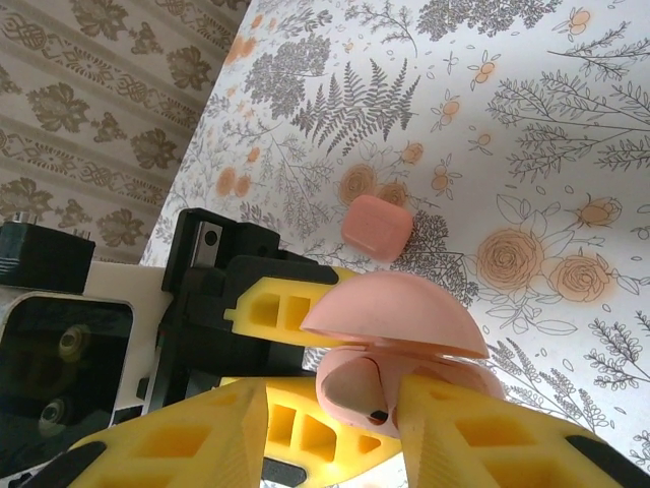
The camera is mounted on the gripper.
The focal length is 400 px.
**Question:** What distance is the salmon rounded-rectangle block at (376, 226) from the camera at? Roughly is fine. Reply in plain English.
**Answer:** Maybe 12 inches.

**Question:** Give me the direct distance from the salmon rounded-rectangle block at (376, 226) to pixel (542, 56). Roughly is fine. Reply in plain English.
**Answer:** It's about 6 inches.

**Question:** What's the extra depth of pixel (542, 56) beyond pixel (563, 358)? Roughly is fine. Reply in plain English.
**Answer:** Roughly 2 inches farther from the camera.

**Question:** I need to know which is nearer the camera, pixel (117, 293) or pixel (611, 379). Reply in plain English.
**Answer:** Pixel (117, 293) is nearer.

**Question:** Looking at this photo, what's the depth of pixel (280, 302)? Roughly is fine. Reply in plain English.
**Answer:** That's 5 inches.

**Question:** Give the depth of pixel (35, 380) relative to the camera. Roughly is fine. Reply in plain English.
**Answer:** The depth is 4 inches.

